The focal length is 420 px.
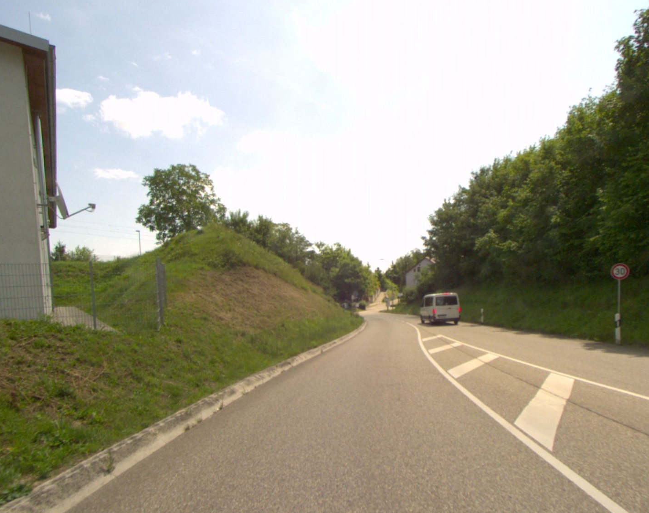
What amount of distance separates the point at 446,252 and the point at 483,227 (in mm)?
9812

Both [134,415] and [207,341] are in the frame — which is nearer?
[134,415]

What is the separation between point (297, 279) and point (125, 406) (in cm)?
2900

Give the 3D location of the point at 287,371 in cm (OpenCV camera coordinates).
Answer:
(-100, 315, 1107)

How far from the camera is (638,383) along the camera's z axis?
813 cm

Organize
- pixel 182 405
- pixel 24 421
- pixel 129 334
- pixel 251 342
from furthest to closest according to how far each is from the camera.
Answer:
pixel 251 342 > pixel 129 334 > pixel 182 405 > pixel 24 421

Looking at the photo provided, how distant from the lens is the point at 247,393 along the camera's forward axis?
812 centimetres

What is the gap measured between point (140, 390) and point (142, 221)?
4252cm

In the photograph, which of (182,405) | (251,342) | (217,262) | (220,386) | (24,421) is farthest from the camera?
(217,262)

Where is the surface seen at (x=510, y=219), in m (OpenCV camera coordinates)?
(13.31, -2.49, 29.53)

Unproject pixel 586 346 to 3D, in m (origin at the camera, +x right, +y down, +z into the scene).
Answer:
(9.73, 3.32, 14.65)

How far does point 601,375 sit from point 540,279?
19873 millimetres

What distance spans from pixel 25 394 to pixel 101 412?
85cm

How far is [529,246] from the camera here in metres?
25.0

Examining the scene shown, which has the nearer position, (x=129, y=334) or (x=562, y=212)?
(x=129, y=334)

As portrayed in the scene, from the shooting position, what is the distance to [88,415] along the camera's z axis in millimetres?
5181

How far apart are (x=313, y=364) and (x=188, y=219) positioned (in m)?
33.4

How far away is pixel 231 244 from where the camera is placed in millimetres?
22775

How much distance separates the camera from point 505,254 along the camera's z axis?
3203 cm

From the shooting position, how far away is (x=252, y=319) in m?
15.2

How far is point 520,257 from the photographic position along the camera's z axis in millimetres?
26659

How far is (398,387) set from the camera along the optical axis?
870 centimetres

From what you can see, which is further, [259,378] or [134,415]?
[259,378]
